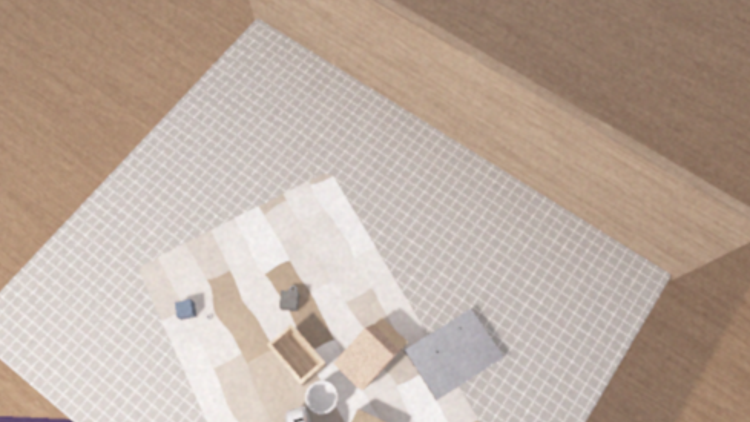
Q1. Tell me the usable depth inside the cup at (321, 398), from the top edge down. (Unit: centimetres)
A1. 4

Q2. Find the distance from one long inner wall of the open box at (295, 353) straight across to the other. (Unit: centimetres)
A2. 4

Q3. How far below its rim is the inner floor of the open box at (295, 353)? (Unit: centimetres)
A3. 4

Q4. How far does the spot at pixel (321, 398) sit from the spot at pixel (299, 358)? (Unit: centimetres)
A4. 8

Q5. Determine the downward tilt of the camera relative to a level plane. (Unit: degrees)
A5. 68

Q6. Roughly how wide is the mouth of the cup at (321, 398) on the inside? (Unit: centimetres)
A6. 5

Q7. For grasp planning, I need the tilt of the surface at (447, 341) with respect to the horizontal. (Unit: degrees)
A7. 0

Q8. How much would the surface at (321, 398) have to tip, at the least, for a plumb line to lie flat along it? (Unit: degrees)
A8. 89

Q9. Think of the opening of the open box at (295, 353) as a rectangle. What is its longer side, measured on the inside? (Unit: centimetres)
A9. 8

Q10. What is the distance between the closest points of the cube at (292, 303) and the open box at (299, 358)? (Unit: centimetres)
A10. 3

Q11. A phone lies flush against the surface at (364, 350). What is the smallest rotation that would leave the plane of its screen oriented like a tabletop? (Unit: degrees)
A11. 27

